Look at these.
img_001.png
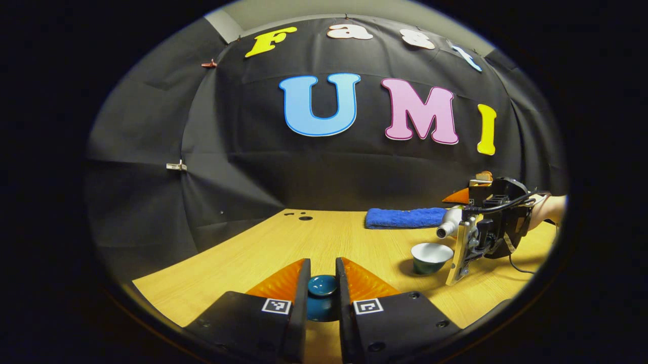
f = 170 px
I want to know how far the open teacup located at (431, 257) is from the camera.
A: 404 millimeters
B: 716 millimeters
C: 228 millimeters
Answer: C: 228 millimeters
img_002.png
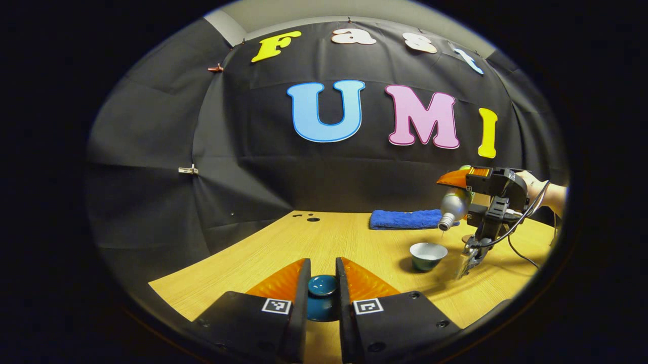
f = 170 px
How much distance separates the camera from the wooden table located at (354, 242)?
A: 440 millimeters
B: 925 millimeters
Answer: A: 440 millimeters
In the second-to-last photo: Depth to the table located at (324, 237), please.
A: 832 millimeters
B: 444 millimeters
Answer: B: 444 millimeters
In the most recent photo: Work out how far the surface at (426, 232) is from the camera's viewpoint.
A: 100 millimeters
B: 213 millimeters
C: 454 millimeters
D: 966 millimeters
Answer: C: 454 millimeters
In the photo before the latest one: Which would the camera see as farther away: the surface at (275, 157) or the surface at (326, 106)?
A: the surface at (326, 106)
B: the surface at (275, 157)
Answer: B: the surface at (275, 157)
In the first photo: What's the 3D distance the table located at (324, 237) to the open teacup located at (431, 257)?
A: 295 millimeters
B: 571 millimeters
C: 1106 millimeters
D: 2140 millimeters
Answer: A: 295 millimeters
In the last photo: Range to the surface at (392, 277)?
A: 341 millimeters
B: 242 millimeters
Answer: B: 242 millimeters
